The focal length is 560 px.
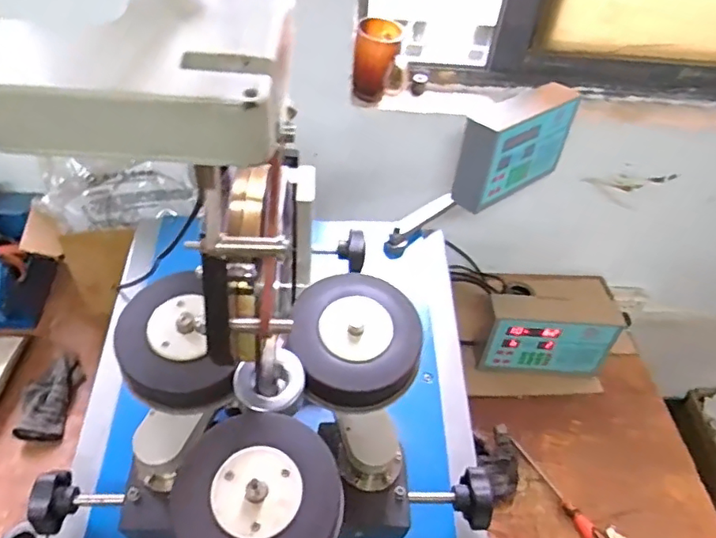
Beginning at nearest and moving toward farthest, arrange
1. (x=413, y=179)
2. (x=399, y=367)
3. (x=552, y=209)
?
1. (x=399, y=367)
2. (x=413, y=179)
3. (x=552, y=209)

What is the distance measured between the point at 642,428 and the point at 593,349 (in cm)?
16.6

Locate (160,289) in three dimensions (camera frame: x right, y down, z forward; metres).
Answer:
(-0.194, 0.021, 0.548)

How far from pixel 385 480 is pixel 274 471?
18.5 cm

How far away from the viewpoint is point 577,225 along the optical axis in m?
1.158

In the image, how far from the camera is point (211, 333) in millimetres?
434

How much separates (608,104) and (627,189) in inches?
6.77

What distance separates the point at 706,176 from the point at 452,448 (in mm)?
774

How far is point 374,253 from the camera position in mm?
898

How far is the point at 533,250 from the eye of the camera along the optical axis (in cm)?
119.7

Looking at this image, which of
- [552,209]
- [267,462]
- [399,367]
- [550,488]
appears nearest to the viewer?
[267,462]

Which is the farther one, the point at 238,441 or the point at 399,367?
the point at 399,367

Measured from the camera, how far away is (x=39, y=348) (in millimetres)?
1003

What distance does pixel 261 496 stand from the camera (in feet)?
1.432

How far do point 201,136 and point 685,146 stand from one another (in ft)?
3.452

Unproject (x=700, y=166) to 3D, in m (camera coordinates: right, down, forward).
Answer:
(0.651, -0.194, 1.063)

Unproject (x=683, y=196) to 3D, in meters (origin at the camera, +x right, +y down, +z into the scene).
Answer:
(0.644, -0.143, 1.105)

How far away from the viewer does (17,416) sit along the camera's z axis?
886 millimetres

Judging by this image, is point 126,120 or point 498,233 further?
point 498,233

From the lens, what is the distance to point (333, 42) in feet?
2.864

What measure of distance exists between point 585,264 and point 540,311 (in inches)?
12.89

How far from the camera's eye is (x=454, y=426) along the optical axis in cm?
72.0
